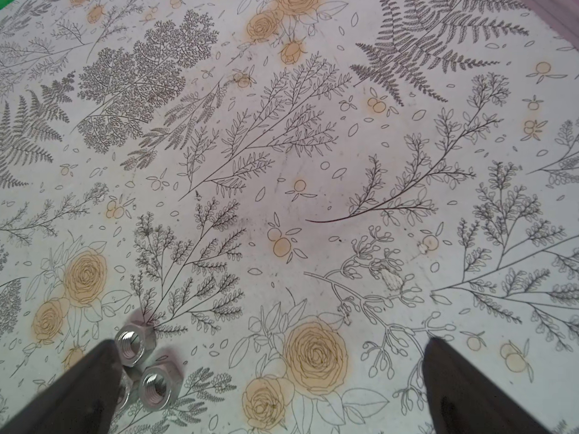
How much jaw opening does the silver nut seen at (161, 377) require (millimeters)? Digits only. 27
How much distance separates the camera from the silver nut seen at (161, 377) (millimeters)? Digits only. 207
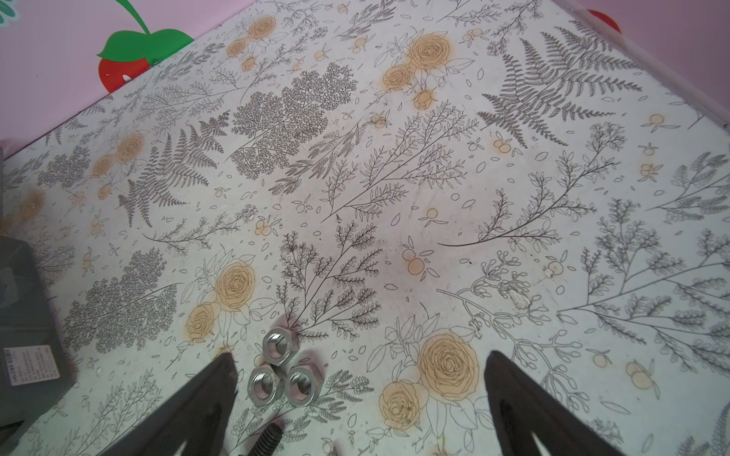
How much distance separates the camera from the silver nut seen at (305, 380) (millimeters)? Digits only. 188
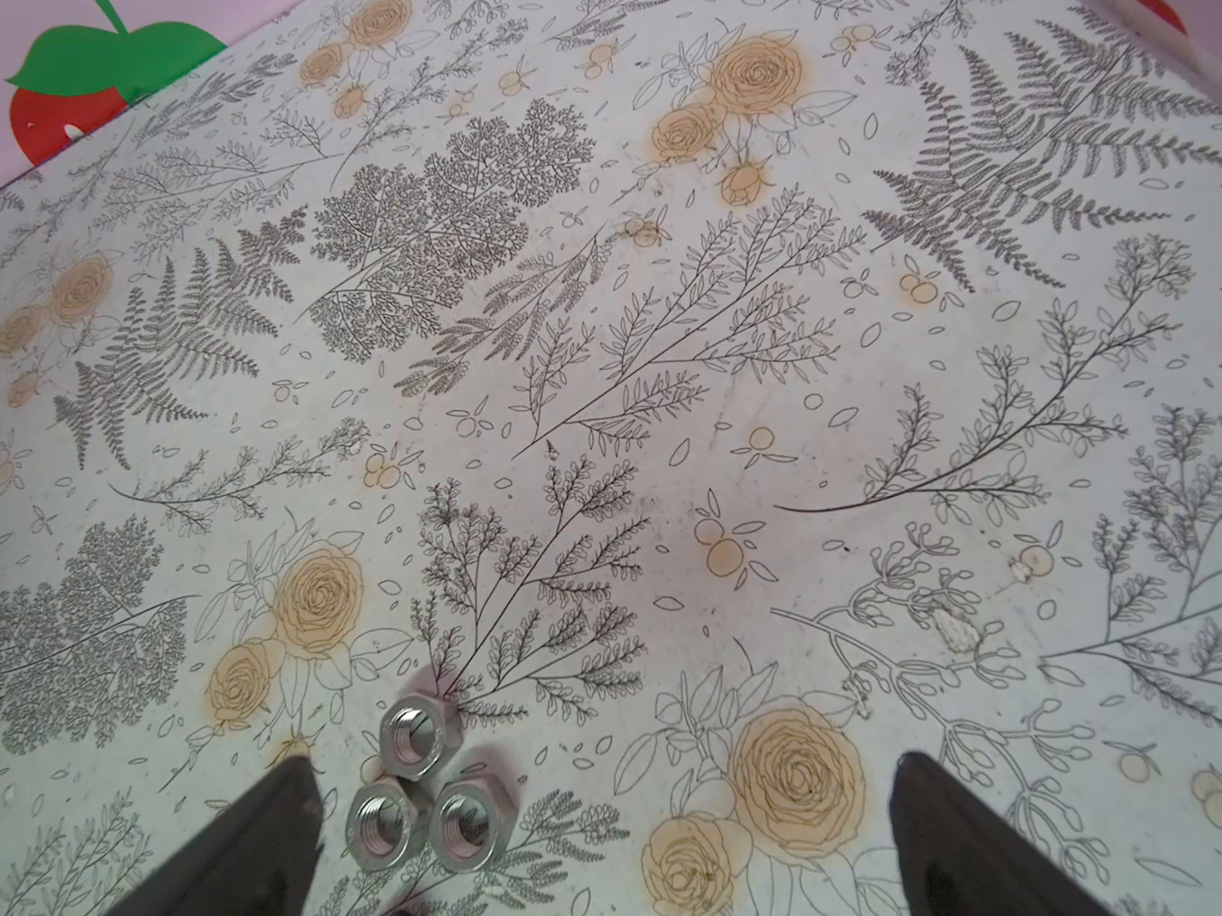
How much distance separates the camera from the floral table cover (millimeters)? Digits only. 229
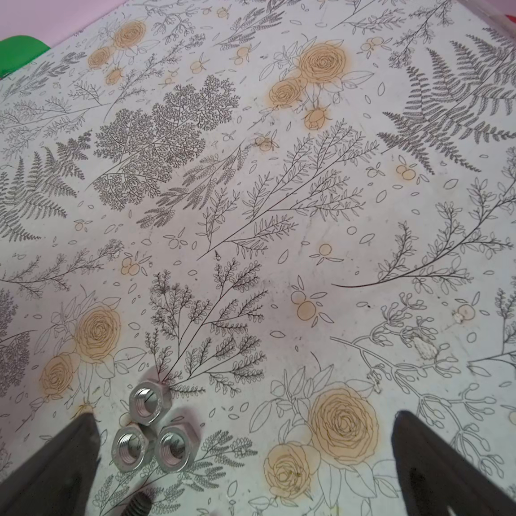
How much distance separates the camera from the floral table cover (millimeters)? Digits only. 230
